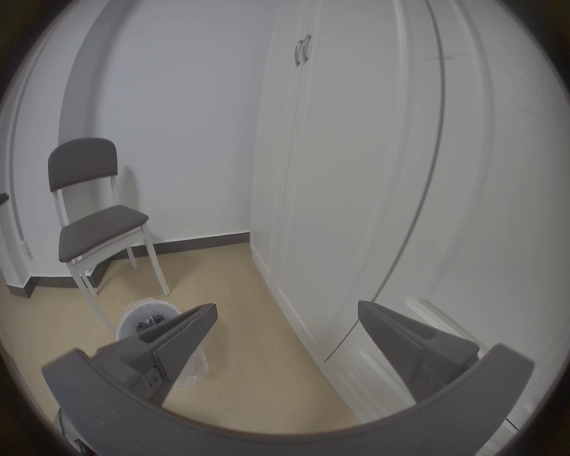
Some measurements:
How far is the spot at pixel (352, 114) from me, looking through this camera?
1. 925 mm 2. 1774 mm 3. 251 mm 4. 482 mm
3
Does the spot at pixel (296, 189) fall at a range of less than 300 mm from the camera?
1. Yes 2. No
2
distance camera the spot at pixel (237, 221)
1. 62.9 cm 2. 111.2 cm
2
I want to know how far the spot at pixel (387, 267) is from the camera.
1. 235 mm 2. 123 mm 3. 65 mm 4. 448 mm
1
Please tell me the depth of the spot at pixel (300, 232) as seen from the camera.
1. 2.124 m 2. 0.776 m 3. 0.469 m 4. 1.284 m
3
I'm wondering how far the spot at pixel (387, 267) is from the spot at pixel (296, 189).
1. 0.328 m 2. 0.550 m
1
